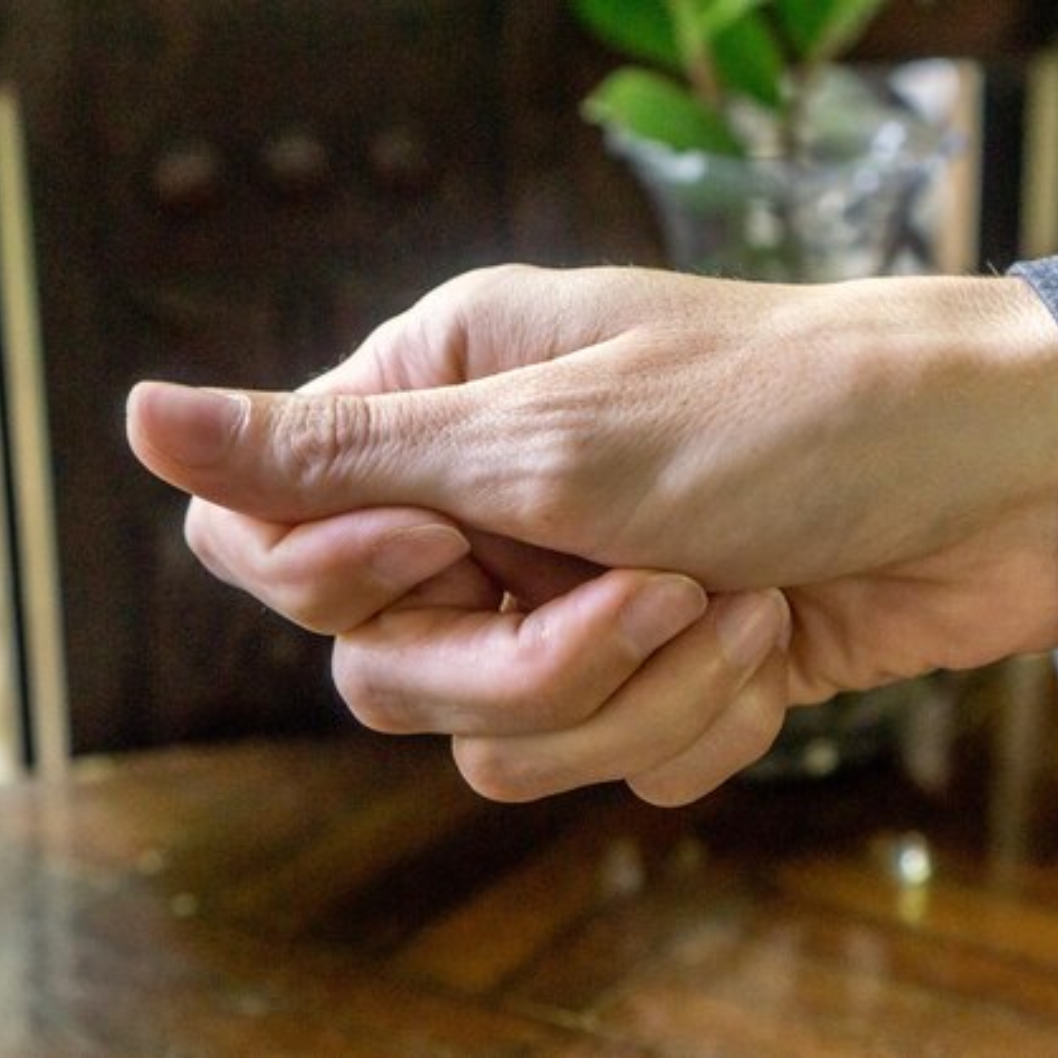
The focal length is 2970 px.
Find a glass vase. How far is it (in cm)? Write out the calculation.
Location: (816, 241)
Edge pixels: (811, 94), (841, 768)
Span in the image = sqrt((841 - 811)^2 + (768 - 94)^2) = 675 px
Physical span: about 18.9 cm
Distance = focal length * physical span / span in the image = 2970 * 18.9 / 675 = 83.2 cm
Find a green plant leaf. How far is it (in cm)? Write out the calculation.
Location: (659, 112)
Edge pixels: (596, 89), (742, 148)
Span in the image = sqrt((742 - 596)^2 + (148 - 89)^2) = 157 px
Physical span: about 4.3 cm
Distance = focal length * physical span / span in the image = 2970 * 4.3 / 157 = 81.3 cm
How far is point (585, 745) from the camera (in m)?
0.633
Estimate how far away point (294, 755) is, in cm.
83.9
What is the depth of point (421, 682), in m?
0.634
